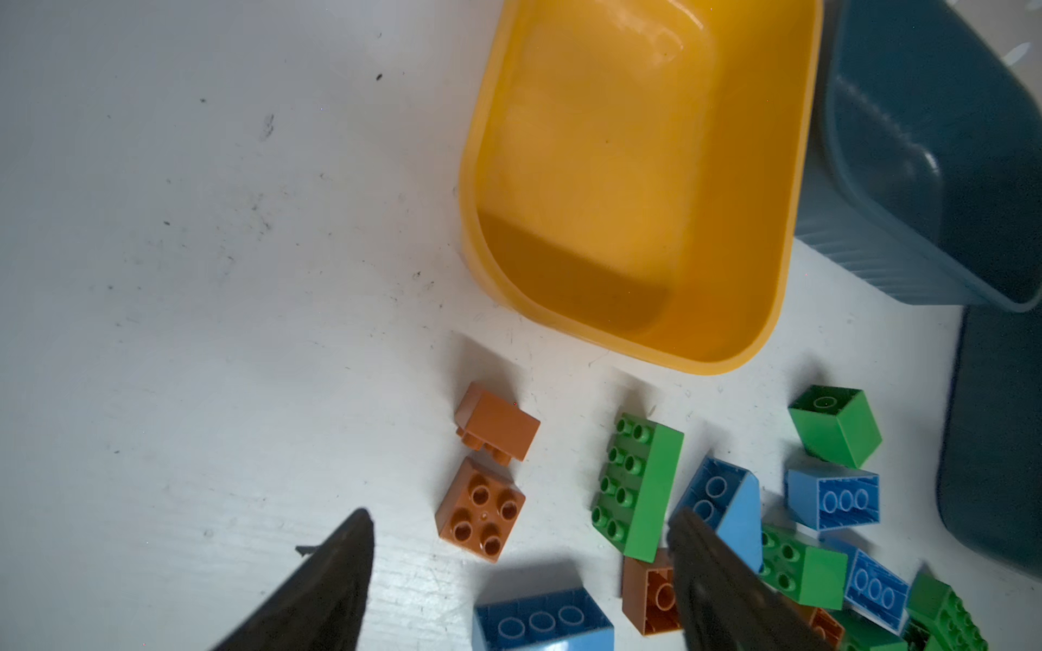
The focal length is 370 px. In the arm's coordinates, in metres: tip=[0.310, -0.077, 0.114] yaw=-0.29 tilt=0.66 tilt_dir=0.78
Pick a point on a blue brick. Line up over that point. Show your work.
Blue brick: at (541, 620)
Where the gripper would land: (446, 443)
Gap right in the image ≈ 0.048 m
Gap up in the image ≈ -0.085 m
Image right, in the arm's axes = (cos(yaw), sin(yaw)) = (cos(-0.29), sin(-0.29)) = (0.958, -0.286)
Image up, in the arm's axes = (-sin(yaw), cos(yaw)) = (0.286, 0.958)
Move = gap right × image right + gap up × image up = 0.048 × (0.958, -0.286) + (-0.085) × (0.286, 0.958) = (0.022, -0.095) m
New position = tip + move = (0.310, -0.077) + (0.022, -0.095) = (0.332, -0.172) m
Length of the move = √(0.022² + (-0.095)²) = 0.098 m
Lined up to begin with (within 0.02 m)? 0.098 ≥ 0.02, so no
